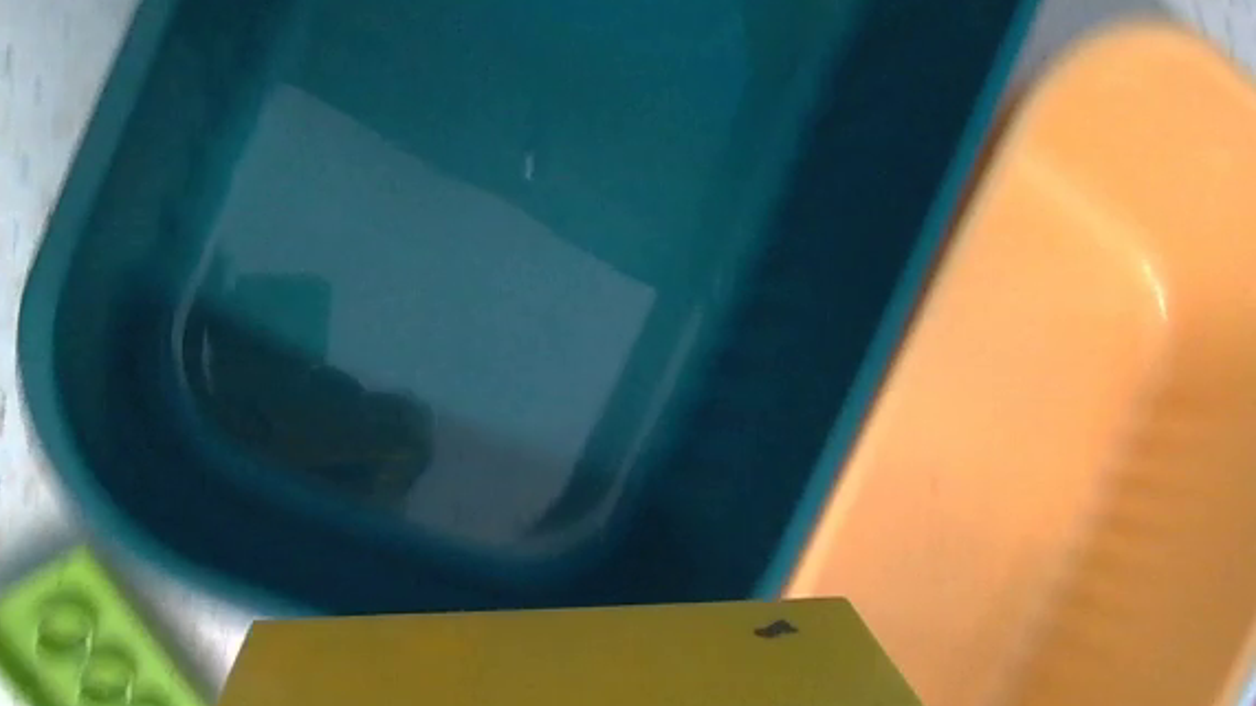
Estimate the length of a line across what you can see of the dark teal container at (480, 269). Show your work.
Actual size ≈ 18.2 cm
Edge pixels: (31, 273), (924, 273)
Size in the image = 924 - 31 = 893 px
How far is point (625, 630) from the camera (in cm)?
8.8
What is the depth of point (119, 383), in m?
0.183
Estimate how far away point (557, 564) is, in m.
0.245
